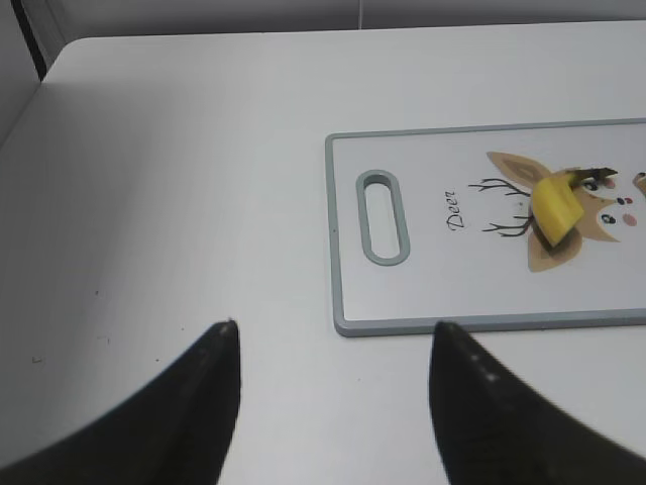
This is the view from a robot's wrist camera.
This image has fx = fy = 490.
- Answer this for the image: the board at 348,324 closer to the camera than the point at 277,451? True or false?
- false
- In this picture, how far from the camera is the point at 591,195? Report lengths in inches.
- 17.8 inches
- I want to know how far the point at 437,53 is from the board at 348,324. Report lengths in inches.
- 15.5 inches
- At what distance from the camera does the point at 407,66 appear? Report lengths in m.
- 0.599 meters
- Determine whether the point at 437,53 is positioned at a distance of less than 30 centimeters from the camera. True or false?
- false
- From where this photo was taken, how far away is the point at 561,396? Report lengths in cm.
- 34.3 centimeters
